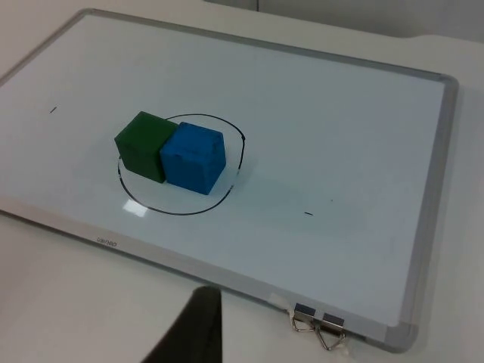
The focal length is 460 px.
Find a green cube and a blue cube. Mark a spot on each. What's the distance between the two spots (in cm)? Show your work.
Green cube: at (141, 139), depth ≈ 47.2 cm
Blue cube: at (192, 155), depth ≈ 45.2 cm
Difference across the image ≈ 5.7 cm
Depth difference = 47.2 - 45.2 = 2.0 cm
Straight-line distance = sqrt(difference across the image^2 + depth difference^2) = sqrt(5.7^2 + 2.0^2) = 6.0 cm
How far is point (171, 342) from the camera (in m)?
0.09
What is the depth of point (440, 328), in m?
0.38
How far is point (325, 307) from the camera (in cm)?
39.5
